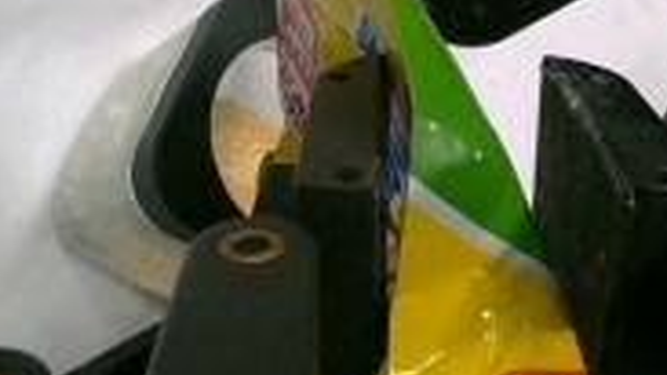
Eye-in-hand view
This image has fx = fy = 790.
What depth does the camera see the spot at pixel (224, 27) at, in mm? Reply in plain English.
Along the camera's viewing axis, the spot at pixel (224, 27) is 204 millimetres out.
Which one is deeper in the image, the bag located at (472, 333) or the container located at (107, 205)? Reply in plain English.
Given the container located at (107, 205) and the bag located at (472, 333), the farther one from the lens is the container.
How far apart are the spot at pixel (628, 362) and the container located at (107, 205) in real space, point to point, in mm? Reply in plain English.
The distance of the spot at pixel (628, 362) from the container located at (107, 205) is about 170 millimetres.
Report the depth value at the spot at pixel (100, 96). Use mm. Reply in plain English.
The distance from the camera to the spot at pixel (100, 96) is 266 millimetres.
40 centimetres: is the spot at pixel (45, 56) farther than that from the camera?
no
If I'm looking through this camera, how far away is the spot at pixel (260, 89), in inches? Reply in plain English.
From the viewpoint of this photo, the spot at pixel (260, 89) is 11.8 inches away.
